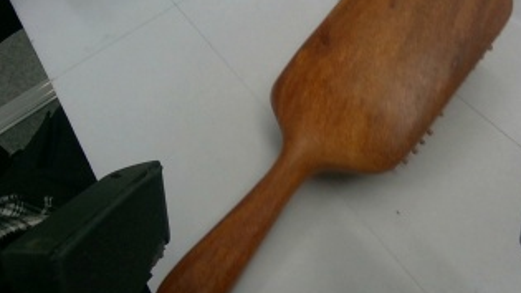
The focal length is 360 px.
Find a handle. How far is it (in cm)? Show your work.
Position in the image: (197, 283)
Endpoints: (214, 227), (251, 257)
Size in the image = sqrt((251 - 214)**2 + (257 - 227)**2) = 48 px
Physical size ~ 2.3 cm
Depth = focal length * physical size / size in the image = 360 * 2.3 / 48 = 17.2 cm
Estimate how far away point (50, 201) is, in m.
0.292
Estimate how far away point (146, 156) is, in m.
0.222
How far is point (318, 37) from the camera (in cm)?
19.4
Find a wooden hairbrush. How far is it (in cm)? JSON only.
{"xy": [372, 76], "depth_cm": 17.3}
